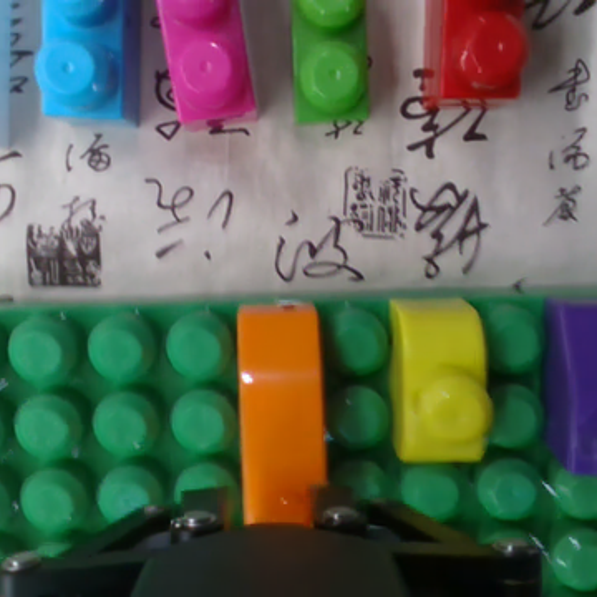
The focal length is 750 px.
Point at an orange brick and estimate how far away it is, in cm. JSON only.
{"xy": [279, 332], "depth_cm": 29.2}
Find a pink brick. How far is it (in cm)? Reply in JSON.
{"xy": [216, 58], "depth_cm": 27.0}
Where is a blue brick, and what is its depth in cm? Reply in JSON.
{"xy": [87, 65], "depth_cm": 27.0}
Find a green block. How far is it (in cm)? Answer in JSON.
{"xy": [330, 40], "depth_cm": 29.9}
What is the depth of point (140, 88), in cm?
32.1
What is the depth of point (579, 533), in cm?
31.0
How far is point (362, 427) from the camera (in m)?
0.305
